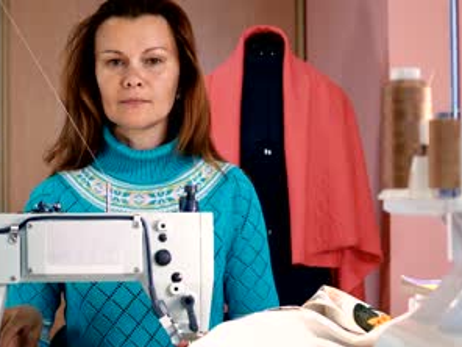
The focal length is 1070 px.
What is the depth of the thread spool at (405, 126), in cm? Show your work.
Endpoints: (408, 66), (404, 188)
True size ~ 14.8 cm
Apparent size = sqrt((408 - 404)**2 + (188 - 66)**2) = 122 px
Distance from the camera = focal length * true size / apparent size = 1070 * 14.8 / 122 = 129.8 cm
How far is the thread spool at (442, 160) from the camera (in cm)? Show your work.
Endpoints: (443, 117), (444, 194)
True size ~ 9.0 cm
Apparent size = sqrt((444 - 443)**2 + (194 - 117)**2) = 77 px
Distance from the camera = focal length * true size / apparent size = 1070 * 9.0 / 77 = 125.1 cm
